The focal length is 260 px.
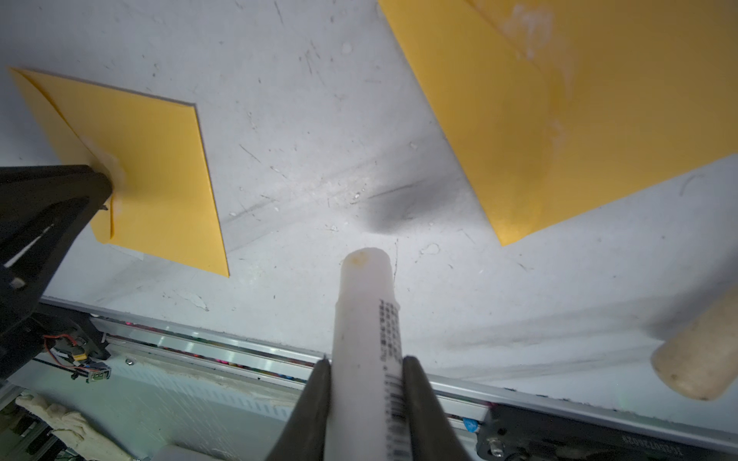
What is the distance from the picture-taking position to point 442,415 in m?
0.06

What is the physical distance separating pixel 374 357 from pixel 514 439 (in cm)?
21.7

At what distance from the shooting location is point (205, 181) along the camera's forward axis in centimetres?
14.9

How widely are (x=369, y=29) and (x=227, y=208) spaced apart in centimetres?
11.9

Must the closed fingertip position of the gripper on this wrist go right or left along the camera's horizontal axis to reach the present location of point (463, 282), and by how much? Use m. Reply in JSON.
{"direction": "right", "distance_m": 0.056}

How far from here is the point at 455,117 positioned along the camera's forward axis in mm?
105

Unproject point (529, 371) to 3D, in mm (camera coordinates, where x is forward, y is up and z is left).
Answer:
(172, -91, -110)

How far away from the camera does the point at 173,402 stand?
351mm

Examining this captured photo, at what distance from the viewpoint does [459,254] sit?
13.8 centimetres

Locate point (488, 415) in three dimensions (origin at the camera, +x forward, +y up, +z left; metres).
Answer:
(0.209, -0.143, -0.100)

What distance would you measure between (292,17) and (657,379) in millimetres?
261

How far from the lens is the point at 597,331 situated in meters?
0.14

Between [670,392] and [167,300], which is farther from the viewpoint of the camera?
[167,300]

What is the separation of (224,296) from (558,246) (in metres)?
0.22

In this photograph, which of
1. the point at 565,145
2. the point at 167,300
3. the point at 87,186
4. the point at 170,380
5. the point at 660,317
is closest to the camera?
the point at 565,145

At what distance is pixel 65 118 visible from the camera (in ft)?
0.49

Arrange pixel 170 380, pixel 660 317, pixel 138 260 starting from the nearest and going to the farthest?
pixel 660 317 → pixel 138 260 → pixel 170 380

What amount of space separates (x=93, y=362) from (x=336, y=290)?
13.98 inches

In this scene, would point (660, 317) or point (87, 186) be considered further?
point (87, 186)

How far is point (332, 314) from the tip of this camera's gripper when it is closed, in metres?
0.09

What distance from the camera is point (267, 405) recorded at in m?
0.28

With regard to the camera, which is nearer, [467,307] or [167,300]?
[467,307]

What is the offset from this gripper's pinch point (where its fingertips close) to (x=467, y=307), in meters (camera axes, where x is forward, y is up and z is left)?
(0.060, 0.005, -0.061)

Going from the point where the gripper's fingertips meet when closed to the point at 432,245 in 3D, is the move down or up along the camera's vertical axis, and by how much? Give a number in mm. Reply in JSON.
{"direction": "up", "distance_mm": 40}

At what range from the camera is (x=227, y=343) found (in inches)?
9.49

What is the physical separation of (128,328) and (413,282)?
30.9 cm

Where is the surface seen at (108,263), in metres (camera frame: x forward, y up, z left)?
(0.215, -0.030, 0.213)
